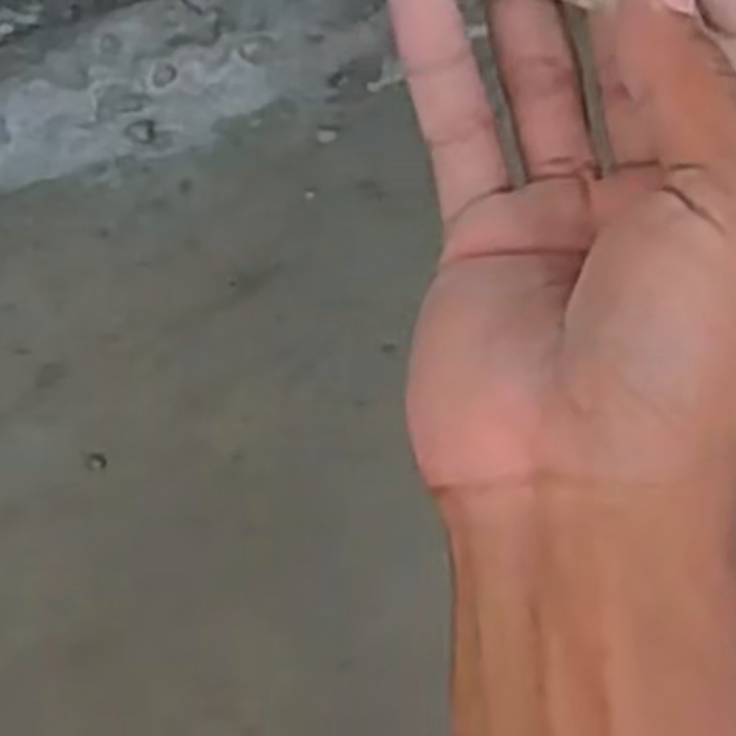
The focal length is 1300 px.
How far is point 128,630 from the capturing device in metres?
0.45

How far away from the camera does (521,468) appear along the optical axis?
0.27m

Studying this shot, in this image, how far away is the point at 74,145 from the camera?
44.7 centimetres

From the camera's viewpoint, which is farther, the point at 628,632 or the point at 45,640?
the point at 45,640

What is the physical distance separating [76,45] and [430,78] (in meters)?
0.17

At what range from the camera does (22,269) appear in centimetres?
44.9

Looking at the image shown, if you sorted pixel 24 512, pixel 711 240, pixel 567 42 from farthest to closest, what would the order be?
pixel 24 512 > pixel 567 42 > pixel 711 240

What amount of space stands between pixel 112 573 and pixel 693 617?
23.8cm

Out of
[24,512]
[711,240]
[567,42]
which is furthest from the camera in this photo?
[24,512]

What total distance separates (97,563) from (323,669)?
85 mm

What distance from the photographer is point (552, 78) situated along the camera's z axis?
32.5 centimetres

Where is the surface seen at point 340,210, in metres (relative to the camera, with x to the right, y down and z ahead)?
(-0.010, -0.056, 0.456)

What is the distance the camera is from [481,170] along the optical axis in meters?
0.32

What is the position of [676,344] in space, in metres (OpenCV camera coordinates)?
(0.060, -0.005, 0.252)

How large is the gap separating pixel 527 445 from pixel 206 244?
21.1 cm

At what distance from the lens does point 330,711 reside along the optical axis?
44.9 cm

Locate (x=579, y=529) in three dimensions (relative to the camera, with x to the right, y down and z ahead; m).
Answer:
(0.043, 0.033, 0.265)

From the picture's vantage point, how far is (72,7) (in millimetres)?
412

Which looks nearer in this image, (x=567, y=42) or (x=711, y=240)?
(x=711, y=240)

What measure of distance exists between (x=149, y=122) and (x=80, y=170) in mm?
29

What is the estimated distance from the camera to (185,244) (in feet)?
1.48

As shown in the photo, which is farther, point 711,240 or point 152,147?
point 152,147

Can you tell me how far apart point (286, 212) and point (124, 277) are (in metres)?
0.06
